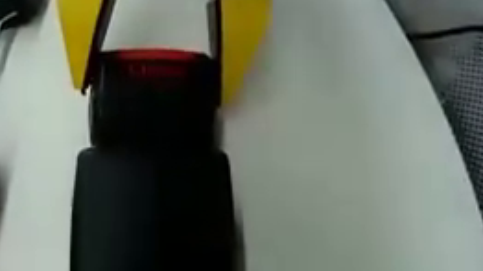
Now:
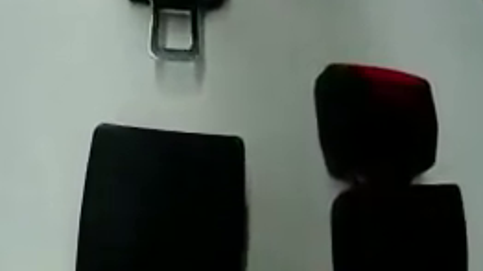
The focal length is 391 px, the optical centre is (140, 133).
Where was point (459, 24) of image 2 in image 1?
[328, 3]
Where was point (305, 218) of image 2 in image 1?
[64, 192]
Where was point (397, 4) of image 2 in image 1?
out of view
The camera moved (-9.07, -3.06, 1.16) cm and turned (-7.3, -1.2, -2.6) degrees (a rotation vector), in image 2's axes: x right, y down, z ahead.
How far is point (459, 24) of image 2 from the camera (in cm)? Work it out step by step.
In image 1: (328, 3)
Lens distortion: too large to triangulate
Estimated depth ≈ 19.6 cm
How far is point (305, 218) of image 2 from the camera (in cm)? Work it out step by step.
In image 1: (64, 192)
Lens distortion: too large to triangulate
Estimated depth ≈ 14.0 cm
